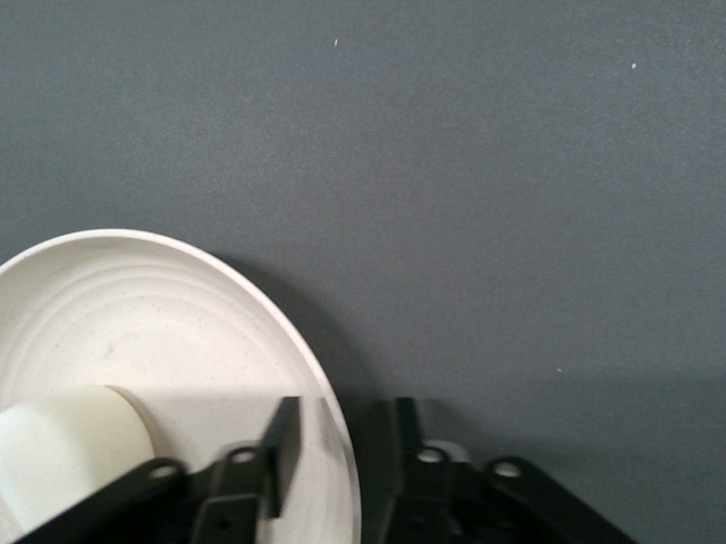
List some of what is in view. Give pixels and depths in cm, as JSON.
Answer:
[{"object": "plate", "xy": [170, 295], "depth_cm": 18.1}, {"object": "bun", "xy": [64, 455], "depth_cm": 15.4}]

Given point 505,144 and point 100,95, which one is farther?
point 100,95

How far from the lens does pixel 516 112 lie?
0.162m

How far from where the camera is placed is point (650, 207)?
0.154 metres

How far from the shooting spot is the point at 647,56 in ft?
0.502

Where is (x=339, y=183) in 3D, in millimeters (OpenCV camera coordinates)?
(-10, -36, 176)

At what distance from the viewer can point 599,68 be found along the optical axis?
15.6cm

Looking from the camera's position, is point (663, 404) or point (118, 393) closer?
point (663, 404)

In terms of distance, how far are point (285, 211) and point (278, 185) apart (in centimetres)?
1.1

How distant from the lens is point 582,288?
6.24 inches

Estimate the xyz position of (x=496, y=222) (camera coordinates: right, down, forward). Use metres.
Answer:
(0.049, -0.019, 0.164)

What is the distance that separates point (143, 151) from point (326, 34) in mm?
94

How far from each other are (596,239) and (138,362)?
189mm

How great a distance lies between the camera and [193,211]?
0.620 feet

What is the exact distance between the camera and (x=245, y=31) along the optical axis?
0.183 m

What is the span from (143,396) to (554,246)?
6.99 inches

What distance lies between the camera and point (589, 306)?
0.158 meters
